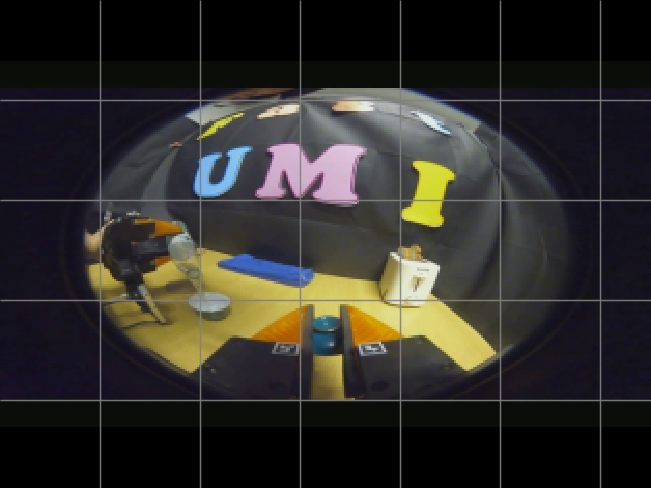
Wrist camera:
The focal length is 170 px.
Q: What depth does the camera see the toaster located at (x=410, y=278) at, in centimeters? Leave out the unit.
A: 33.3
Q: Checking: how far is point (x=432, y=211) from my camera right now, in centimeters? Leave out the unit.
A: 44.8
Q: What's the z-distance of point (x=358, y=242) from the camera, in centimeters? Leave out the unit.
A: 53.5
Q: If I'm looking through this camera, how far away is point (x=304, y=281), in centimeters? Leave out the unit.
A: 48.3
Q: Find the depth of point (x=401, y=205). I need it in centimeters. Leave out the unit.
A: 47.2
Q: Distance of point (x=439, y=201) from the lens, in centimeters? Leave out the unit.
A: 43.5
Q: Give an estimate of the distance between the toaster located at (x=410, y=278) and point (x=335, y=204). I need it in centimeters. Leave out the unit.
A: 34.1
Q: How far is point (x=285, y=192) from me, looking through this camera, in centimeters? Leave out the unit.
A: 52.6
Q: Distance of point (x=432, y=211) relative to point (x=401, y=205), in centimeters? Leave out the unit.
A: 11.5
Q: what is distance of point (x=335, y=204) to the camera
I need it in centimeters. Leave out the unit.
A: 51.1
